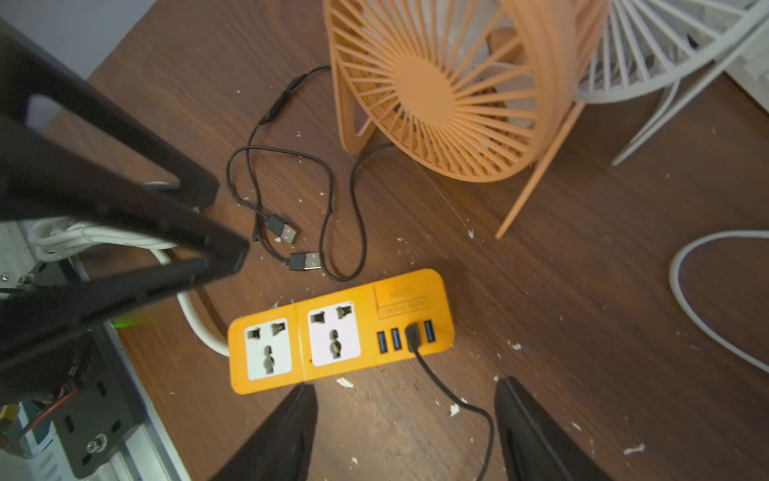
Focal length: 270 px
What is the two-direction offset between the gripper axis and the orange fan?
[1] 0.029 m left, 0.096 m down [2] 0.029 m right, 0.096 m up [3] 0.029 m right, 0.096 m down [4] 0.029 m left, 0.096 m up
[2]

how much distance between gripper fingers and the black USB plug near 284,231
[1] 0.399 m [2] 0.117 m [3] 0.176 m [4] 0.265 m
[3]

Give the along-axis distance from the fingertip plane to the orange-yellow power strip.
[1] 0.074 m [2] 0.235 m [3] 0.042 m [4] 0.132 m
[1]

Need depth of the orange fan from the camera.
[1] 0.121 m [2] 0.058 m
[1]

Compared with the jaws, is the orange-yellow power strip on the left or the right?
[1] left [2] right
[1]

